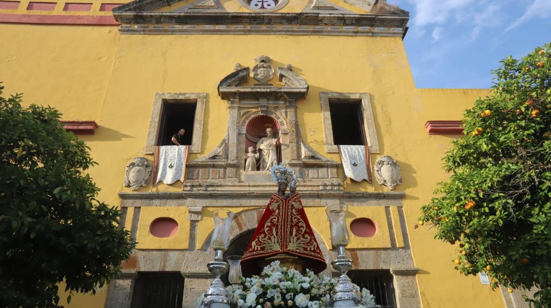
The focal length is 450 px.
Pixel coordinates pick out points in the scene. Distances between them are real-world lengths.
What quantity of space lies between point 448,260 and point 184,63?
22.7ft

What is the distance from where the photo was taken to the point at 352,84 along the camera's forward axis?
1005 centimetres

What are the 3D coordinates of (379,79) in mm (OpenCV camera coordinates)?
(2358, -1694, 10148)

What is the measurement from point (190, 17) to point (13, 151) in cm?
628

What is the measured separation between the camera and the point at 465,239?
625cm

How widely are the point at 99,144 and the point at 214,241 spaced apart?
5.29 m

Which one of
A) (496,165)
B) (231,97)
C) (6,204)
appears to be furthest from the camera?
(231,97)

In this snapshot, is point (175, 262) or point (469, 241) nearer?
point (469, 241)

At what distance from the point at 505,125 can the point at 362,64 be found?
4.77 metres

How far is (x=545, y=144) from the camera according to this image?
216 inches

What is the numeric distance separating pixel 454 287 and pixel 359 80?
191 inches

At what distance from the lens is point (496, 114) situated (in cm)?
607

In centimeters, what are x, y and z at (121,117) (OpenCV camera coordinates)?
(-324, -76, 935)

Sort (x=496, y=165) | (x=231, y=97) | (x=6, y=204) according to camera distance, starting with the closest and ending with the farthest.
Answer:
1. (x=6, y=204)
2. (x=496, y=165)
3. (x=231, y=97)

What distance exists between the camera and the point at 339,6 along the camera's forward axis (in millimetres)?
11398

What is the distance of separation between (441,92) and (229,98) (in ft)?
15.6

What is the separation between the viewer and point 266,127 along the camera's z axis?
31.1 ft

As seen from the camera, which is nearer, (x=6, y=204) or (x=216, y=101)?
(x=6, y=204)

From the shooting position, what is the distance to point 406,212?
27.1 feet

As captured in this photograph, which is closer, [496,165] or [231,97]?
[496,165]

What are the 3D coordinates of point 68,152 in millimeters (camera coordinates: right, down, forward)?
(-2813, -21, 6047)

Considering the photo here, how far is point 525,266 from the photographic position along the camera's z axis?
5.35m

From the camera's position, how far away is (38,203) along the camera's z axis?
5.20m
